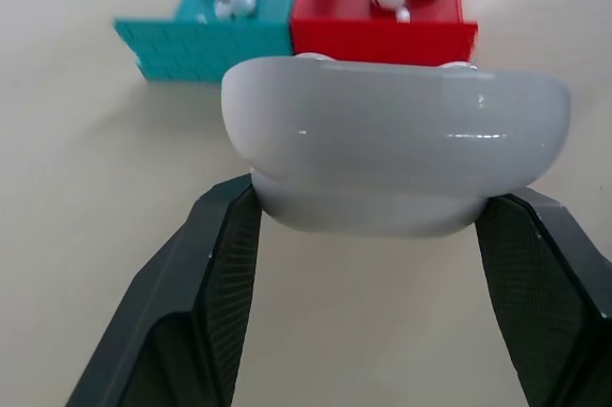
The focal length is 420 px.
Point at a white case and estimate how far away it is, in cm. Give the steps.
Location: (394, 154)
Edges: (230, 138), (555, 159)
Apparent size = sqrt((555 - 230)^2 + (159 - 138)^2) = 326 px
True size ≈ 5.8 cm
Depth = focal length * true size / apparent size = 420 * 5.8 / 326 = 7.5 cm
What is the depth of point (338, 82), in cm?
7.0
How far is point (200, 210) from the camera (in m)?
0.076
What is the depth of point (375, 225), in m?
0.088
